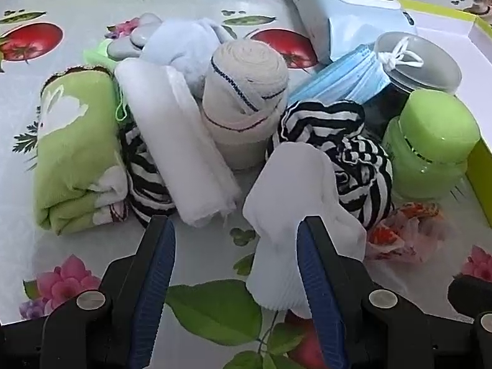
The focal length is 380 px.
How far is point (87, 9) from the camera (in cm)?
37.3
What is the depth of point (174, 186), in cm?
19.0
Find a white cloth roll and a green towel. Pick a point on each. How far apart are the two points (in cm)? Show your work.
White cloth roll: pixel (182, 136), depth ~ 20.1 cm
Green towel: pixel (76, 148), depth ~ 19.3 cm
Difference across the image ~ 5.7 cm
Depth difference = 20.1 - 19.3 = 0.8 cm
Total distance = sqrt(difference across the image**2 + depth difference**2) = sqrt(5.7**2 + 0.8**2) = 5.8 cm
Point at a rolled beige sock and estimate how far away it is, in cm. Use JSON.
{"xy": [244, 97], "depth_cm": 19.0}
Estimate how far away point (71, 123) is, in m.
0.211
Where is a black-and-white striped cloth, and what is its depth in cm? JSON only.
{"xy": [343, 148], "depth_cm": 20.8}
